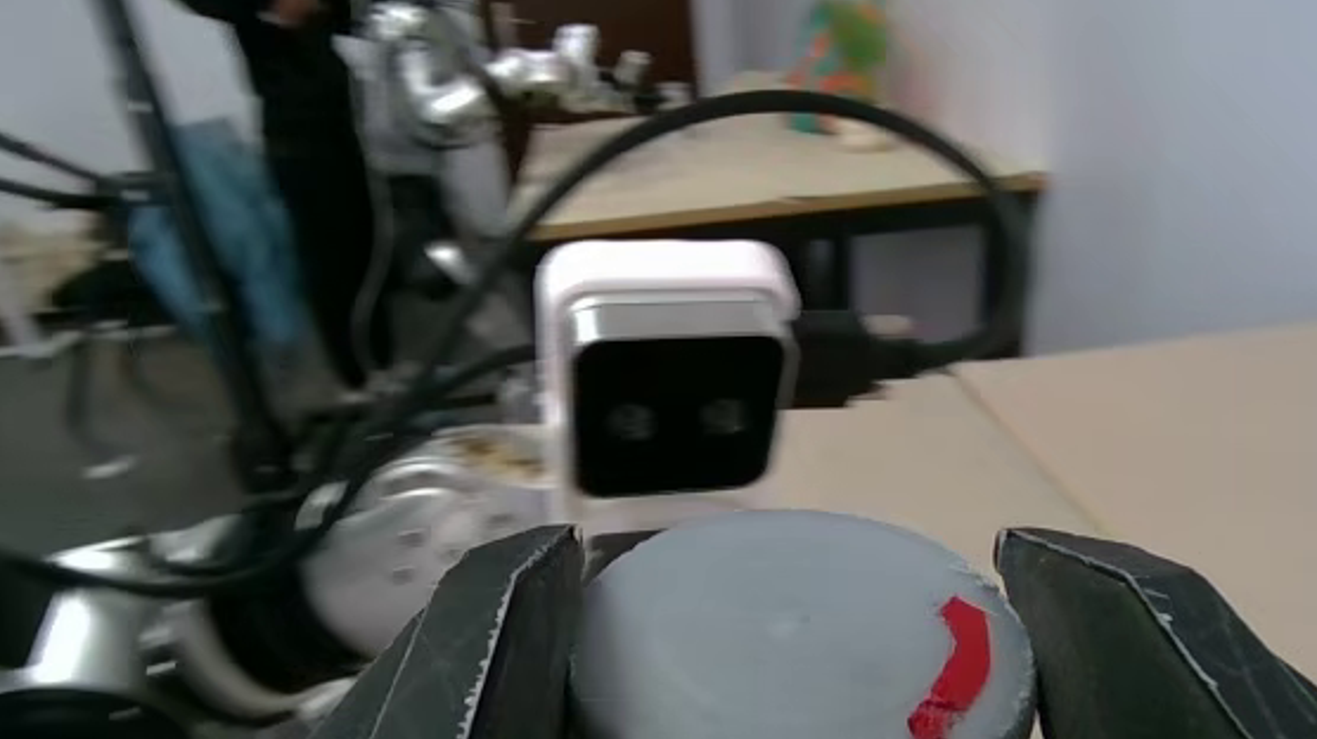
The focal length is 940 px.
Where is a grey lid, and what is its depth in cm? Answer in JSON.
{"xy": [763, 650], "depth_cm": 8.8}
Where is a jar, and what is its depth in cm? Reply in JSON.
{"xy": [806, 685], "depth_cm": 8.4}
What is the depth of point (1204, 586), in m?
0.074
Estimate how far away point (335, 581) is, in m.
0.265
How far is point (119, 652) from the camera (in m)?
0.268
